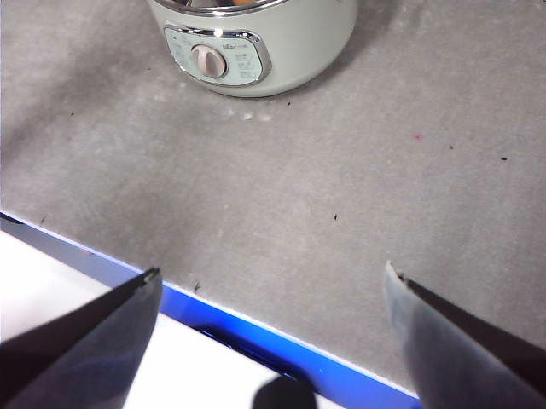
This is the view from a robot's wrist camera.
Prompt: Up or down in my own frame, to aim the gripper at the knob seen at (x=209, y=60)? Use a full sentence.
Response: In the end effector's frame, pointing straight at the knob seen at (x=209, y=60) requires the gripper to move up.

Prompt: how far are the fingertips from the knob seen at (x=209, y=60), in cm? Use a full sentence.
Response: The gap from the gripper tips to the knob seen at (x=209, y=60) is around 34.2 centimetres.

